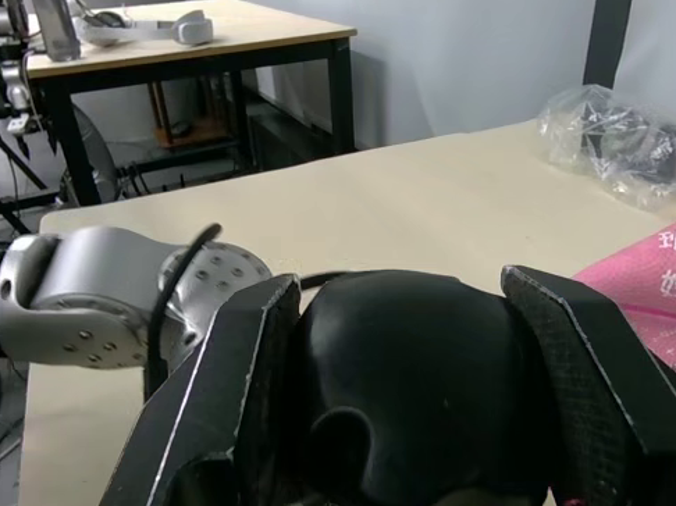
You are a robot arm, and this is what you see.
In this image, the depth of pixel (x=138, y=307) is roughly 25 centimetres.
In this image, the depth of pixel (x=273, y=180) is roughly 71 centimetres.
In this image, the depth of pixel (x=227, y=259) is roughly 26 centimetres.
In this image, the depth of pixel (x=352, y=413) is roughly 7 centimetres.
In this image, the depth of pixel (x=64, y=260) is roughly 26 centimetres.
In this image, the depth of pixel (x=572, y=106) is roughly 68 centimetres.
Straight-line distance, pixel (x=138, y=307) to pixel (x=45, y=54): 127 centimetres.
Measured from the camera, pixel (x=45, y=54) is 126 centimetres away.
